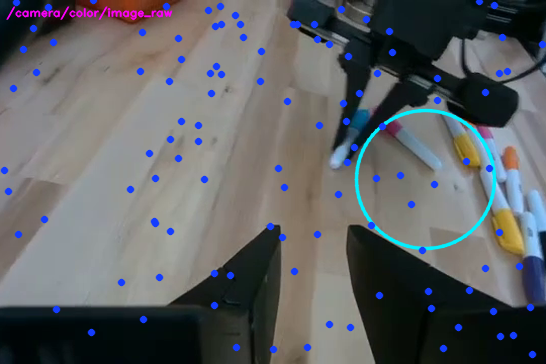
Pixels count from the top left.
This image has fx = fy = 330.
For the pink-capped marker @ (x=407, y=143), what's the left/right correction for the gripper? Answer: Approximately 102 mm to the right.
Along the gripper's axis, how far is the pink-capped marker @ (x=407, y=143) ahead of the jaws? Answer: 208 mm forward.
